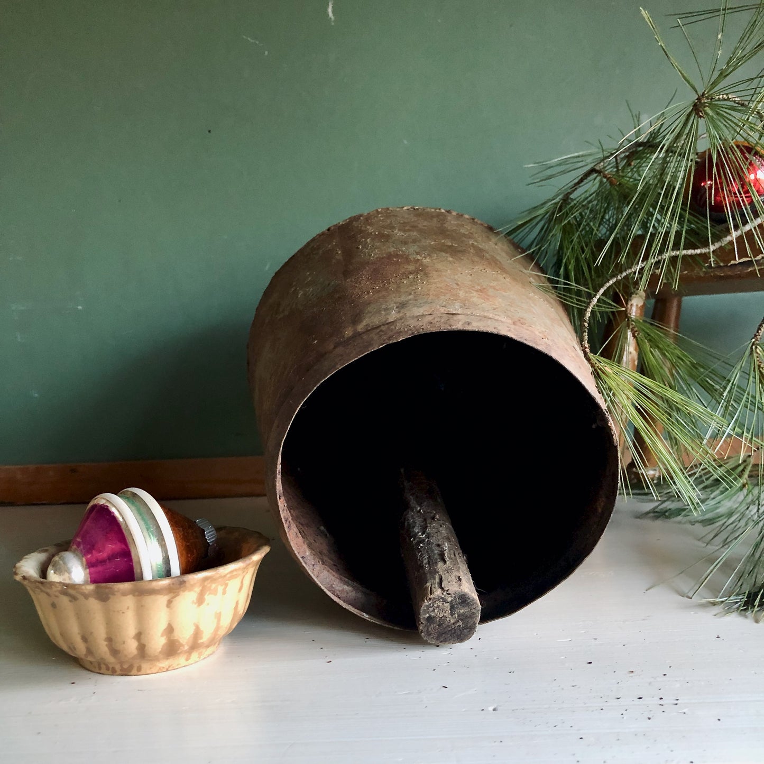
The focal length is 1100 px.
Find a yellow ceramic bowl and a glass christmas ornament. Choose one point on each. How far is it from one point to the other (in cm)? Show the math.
Yellow ceramic bowl: at (146, 609), depth: about 46.0 cm
Glass christmas ornament: at (131, 542), depth: about 47.6 cm
Offset across the image: about 2.8 cm
Depth offset = 47.6 - 46.0 = 1.6 cm
Straight-line distance = sqrt(offset across the image^2 + depth offset^2) = sqrt(2.8^2 + 1.6^2) = 3.2 cm
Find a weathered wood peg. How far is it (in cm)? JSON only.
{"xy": [435, 565], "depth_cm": 49.5}
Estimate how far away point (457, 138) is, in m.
0.69
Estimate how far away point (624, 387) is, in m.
0.54
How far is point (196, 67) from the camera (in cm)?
67.9
